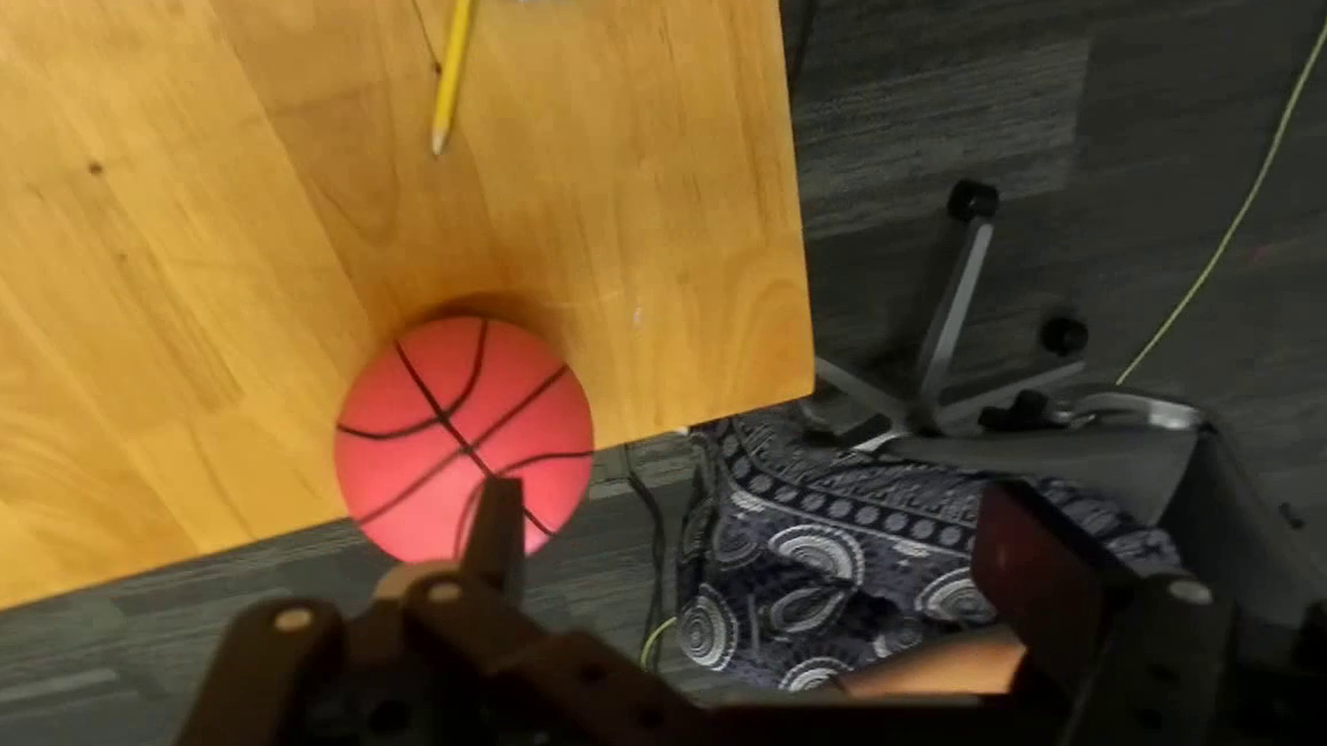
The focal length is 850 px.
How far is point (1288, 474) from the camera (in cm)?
204.7
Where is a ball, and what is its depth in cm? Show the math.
Position in the image: (464, 412)
Edge pixels: (335, 447), (591, 427)
Apparent span = sqrt((591 - 335)**2 + (447 - 427)**2) = 257 px
Physical span ~ 11.2 cm
Distance = focal length * physical span / apparent span = 850 * 11.2 / 257 = 37.0 cm
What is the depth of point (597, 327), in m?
0.44
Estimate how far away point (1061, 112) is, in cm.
142.4
